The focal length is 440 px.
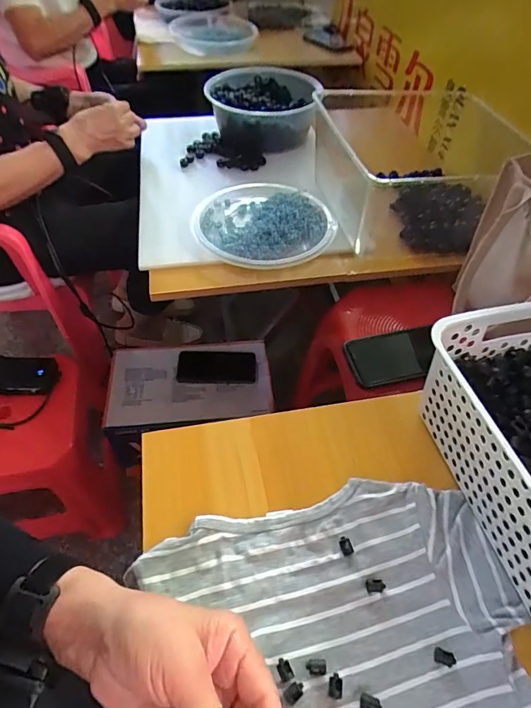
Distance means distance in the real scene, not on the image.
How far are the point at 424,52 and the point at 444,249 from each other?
1.919ft

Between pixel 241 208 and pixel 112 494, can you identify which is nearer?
pixel 241 208

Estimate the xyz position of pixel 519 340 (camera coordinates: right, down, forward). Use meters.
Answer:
(0.257, -0.014, 0.447)

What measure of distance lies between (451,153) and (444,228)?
232 mm

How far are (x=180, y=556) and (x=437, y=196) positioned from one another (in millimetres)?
719

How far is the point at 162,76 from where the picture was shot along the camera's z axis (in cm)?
122.1

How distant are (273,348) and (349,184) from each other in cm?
40.6

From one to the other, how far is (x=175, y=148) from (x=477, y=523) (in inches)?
32.61

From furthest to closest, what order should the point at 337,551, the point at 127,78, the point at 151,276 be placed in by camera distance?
the point at 127,78 > the point at 151,276 > the point at 337,551

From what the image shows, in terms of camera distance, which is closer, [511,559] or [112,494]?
[511,559]

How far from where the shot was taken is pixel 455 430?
0.395 m

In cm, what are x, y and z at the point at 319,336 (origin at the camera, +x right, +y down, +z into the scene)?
(9.3, -3.0, 76.0)

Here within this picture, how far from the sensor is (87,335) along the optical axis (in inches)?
36.57

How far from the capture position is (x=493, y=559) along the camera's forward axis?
1.223 feet

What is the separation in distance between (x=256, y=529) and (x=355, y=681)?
0.129 metres

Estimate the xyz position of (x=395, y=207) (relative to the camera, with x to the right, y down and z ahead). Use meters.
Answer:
(0.230, -0.259, 0.780)

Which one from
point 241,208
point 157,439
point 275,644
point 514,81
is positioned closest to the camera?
point 275,644

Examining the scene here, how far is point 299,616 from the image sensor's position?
346 millimetres

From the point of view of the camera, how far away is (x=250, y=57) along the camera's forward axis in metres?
1.216

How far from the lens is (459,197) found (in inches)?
30.38

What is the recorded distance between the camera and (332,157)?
79.2 centimetres

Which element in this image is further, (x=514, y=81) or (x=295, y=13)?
(x=295, y=13)

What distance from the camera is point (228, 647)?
10.68 inches
